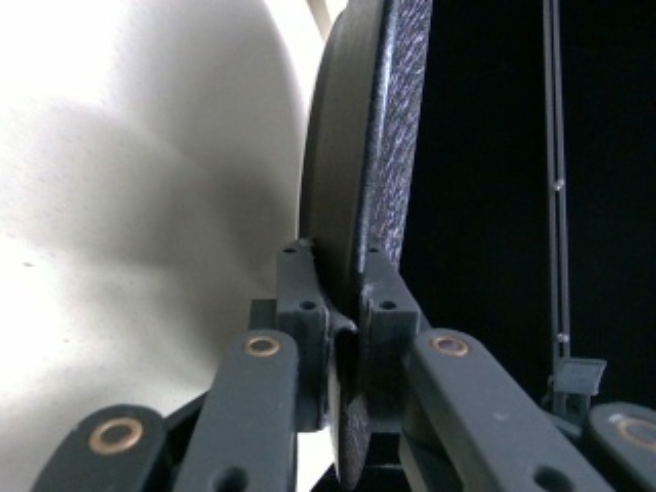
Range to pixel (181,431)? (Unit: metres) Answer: Its depth is about 0.063 metres.
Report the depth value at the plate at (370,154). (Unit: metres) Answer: Approximately 0.088 metres.
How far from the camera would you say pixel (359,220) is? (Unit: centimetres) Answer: Around 9.1 centimetres.
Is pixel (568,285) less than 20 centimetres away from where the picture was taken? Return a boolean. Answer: false
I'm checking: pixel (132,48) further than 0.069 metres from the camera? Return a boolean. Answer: true
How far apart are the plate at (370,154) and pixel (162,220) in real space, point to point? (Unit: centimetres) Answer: Estimated: 6.1 centimetres.
